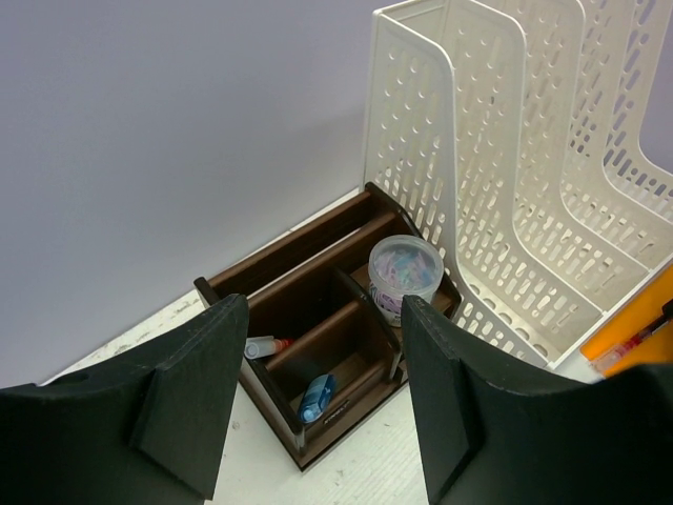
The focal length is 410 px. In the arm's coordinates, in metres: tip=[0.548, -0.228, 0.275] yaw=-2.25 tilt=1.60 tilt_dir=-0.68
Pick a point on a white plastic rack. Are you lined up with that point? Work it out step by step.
White plastic rack: pixel (505, 189)
Where the gripper would land if lowered straight down: (331, 480)
Error right in the picture ≈ 0.165 m
Error up in the picture ≈ 0.216 m
Picture right, in the arm's axes = (cos(yaw), sin(yaw)) = (cos(-2.25), sin(-2.25)) = (-0.628, -0.778)
Picture up, in the arm's axes = (-sin(yaw), cos(yaw)) = (0.778, -0.628)
Move = error right × picture right + error up × picture up = 0.165 × (-0.628, -0.778) + 0.216 × (0.778, -0.628) = (0.064, -0.264) m
Target = tip + move = (0.548, -0.228) + (0.064, -0.264) = (0.612, -0.492) m
Distance to move = √(0.064² + (-0.264)²) = 0.272 m
Lined up (within 0.02 m)? 0.272 ≥ 0.02, so no
